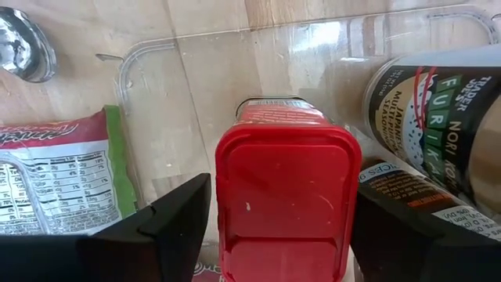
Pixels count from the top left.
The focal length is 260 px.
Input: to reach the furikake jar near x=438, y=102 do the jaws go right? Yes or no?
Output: yes
